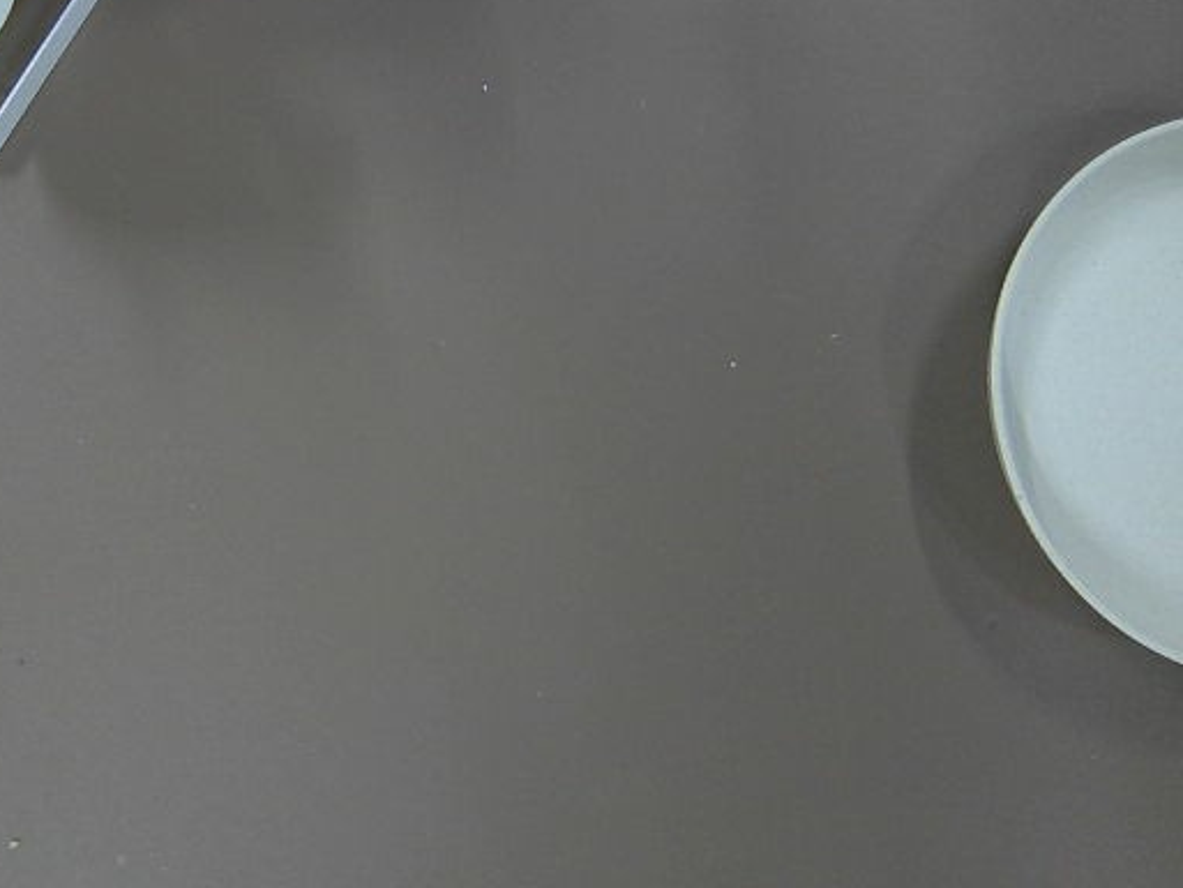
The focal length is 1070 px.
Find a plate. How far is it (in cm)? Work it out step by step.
Pixel: (1087, 324)
Edge pixels: (1086, 167), (1086, 600)
Size in pixels = 600 − 167 = 433 px
True size ≈ 15.5 cm
Depth = focal length × true size ÷ size in pixels = 1070 × 15.5 ÷ 433 = 38.3 cm
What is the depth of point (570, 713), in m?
0.382
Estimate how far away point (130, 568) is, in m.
0.384
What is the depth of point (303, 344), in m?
0.393
